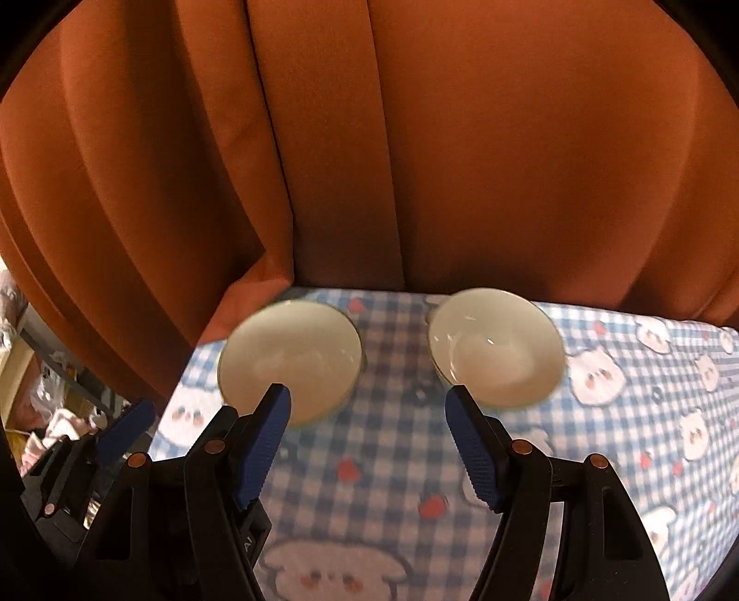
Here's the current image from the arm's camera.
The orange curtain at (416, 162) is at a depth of 8.9 inches.
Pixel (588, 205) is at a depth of 8.5 inches.
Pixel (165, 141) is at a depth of 8.6 inches.
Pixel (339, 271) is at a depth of 13.4 inches.
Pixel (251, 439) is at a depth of 3.0 inches.
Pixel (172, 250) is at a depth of 12.1 inches.
